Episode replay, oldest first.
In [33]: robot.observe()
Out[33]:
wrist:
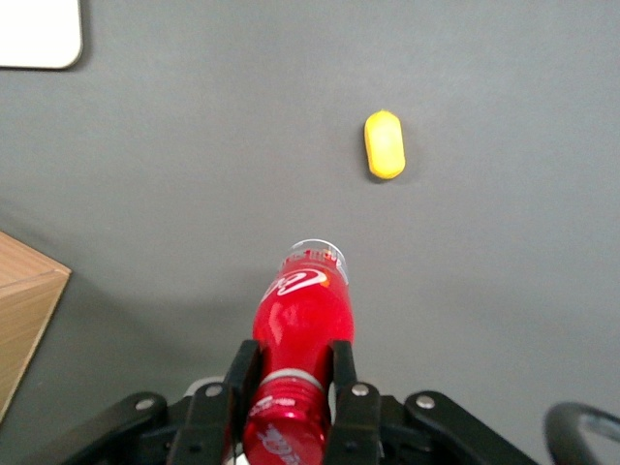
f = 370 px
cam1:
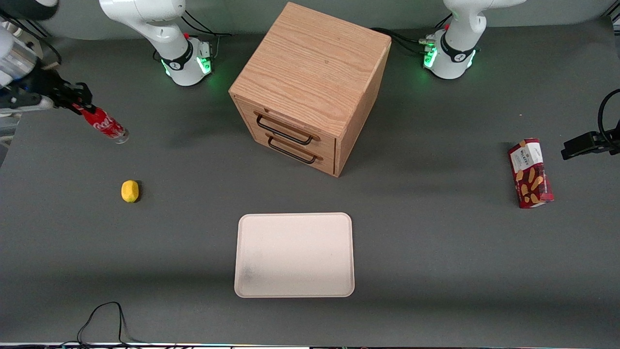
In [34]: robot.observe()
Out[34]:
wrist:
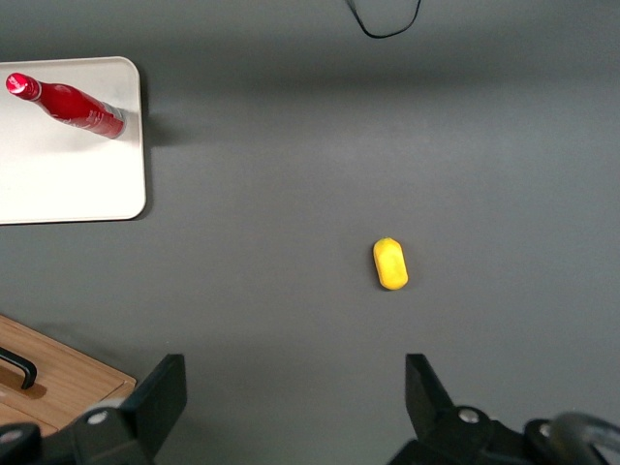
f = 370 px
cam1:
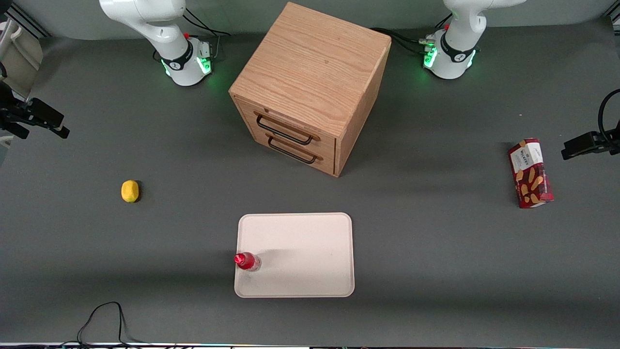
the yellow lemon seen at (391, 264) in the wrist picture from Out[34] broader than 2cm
Yes.
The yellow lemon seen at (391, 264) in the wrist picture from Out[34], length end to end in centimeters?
Around 8.5cm.
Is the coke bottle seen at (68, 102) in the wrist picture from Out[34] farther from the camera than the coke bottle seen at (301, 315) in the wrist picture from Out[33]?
Yes.
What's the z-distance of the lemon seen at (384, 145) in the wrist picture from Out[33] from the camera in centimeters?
Around 45.0cm.
